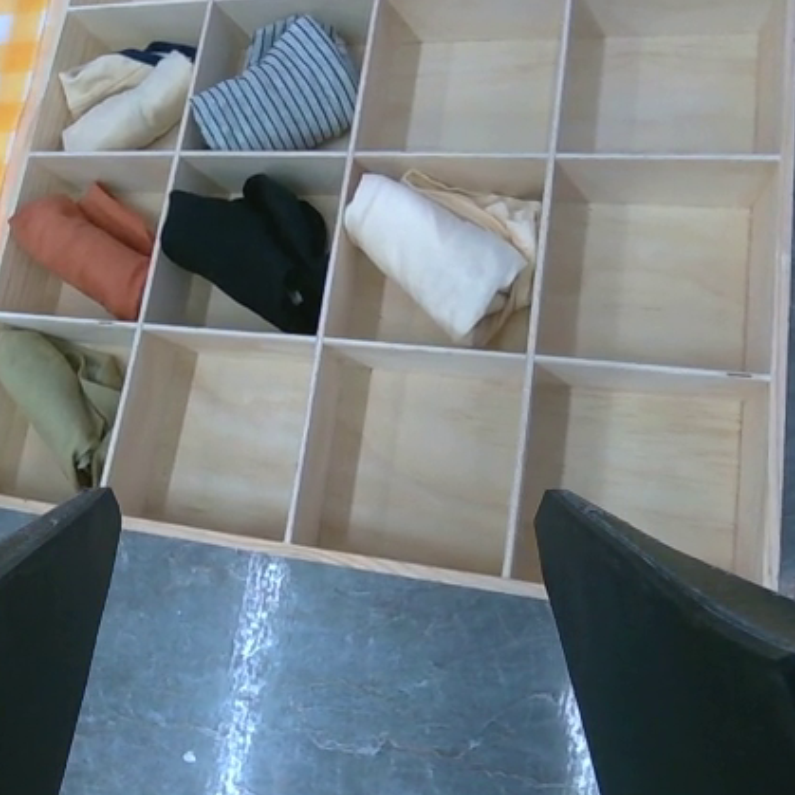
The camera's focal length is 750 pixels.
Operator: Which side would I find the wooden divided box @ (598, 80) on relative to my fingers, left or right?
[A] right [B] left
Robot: [A] right
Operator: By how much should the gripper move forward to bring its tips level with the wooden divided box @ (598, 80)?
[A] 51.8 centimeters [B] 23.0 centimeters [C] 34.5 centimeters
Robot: [C] 34.5 centimeters
